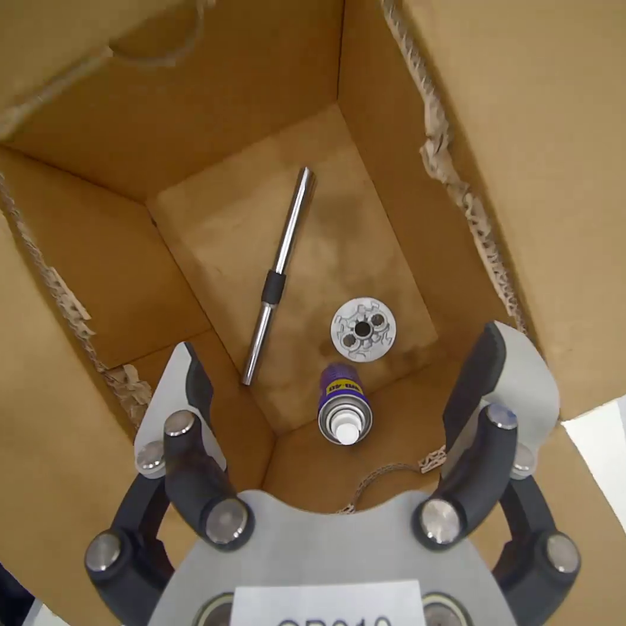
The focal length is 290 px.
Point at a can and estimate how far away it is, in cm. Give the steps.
Position in the image: (344, 408)
Endpoints: (318, 404), (369, 404)
Span in the image = 369 − 318 = 51 px
Physical span ≈ 4.1 cm
Distance from the camera = focal length × physical span / span in the image = 290 × 4.1 / 51 = 23.3 cm
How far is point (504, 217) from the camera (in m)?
0.150
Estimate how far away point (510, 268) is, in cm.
15.8
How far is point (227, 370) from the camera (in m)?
0.295
